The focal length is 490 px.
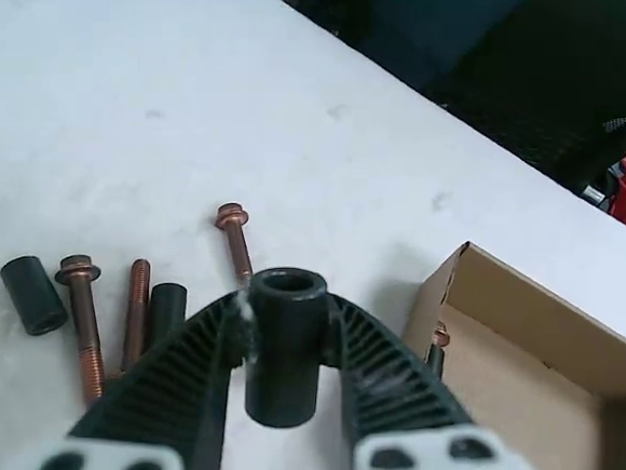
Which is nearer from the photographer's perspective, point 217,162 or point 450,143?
point 217,162

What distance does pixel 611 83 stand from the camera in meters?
0.565

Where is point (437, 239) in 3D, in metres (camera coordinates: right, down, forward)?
(0.091, 0.003, 0.358)

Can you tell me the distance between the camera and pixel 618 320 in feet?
1.224

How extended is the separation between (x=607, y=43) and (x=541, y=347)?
1.251 ft

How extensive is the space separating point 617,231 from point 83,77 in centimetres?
46.0

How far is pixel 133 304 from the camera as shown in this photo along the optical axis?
24.3 cm

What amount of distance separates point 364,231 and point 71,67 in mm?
232

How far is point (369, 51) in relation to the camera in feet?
1.716

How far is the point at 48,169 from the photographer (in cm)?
28.3

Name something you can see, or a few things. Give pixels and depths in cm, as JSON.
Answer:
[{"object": "upright black sleeve", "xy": [284, 344], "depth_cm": 11.6}, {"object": "cardboard box", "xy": [526, 338], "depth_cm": 31.3}]

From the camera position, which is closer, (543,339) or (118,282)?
(118,282)

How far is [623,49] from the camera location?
518 mm

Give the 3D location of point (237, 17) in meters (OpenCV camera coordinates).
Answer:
(-0.068, -0.197, 0.443)

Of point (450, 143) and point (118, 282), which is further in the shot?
point (450, 143)

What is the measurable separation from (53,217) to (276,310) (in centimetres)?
20.4

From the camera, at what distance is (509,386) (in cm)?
30.1

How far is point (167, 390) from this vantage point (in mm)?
90
